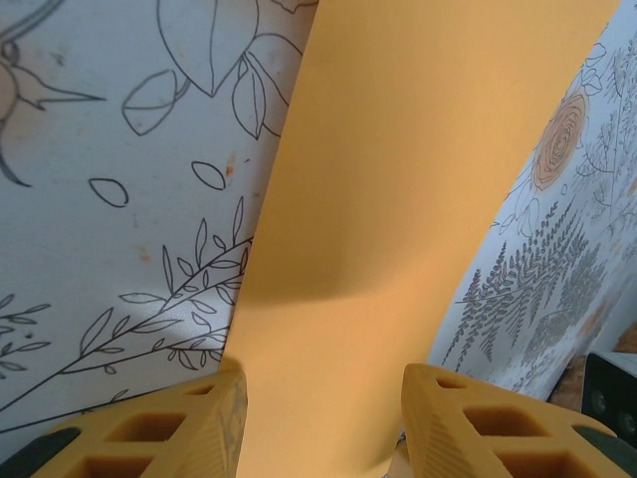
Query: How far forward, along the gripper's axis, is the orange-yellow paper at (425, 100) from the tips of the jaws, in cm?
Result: Around 2.8 cm to go.
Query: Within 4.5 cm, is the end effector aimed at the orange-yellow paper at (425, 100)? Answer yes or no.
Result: No.
